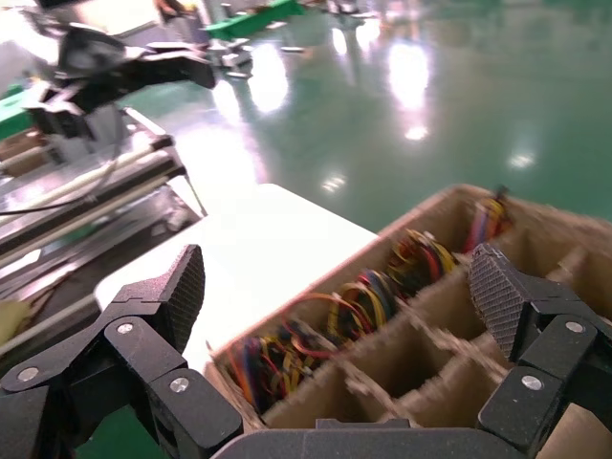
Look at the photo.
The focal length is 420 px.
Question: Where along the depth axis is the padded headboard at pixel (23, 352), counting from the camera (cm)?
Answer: not in the image

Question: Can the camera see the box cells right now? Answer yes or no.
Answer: yes

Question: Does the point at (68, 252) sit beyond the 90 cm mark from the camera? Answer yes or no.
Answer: yes

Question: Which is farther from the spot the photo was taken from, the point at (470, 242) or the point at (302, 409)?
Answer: the point at (470, 242)

